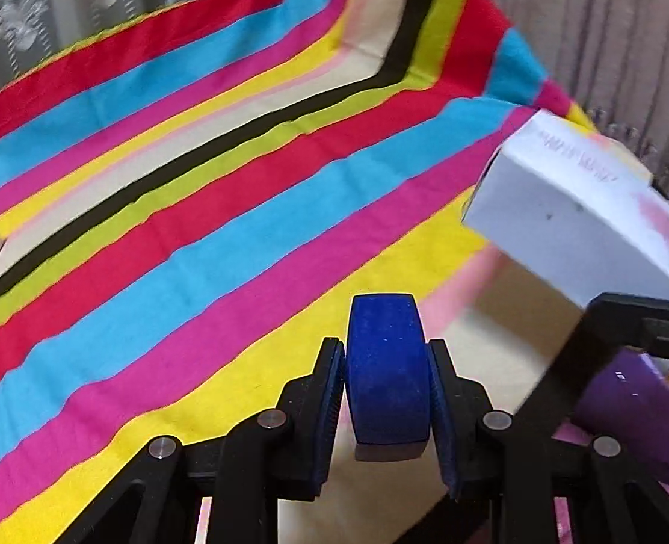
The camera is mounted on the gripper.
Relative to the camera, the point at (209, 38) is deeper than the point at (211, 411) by 0.269 metres.
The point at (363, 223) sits 0.258 metres from the camera.
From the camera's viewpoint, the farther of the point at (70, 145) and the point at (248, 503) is the point at (70, 145).
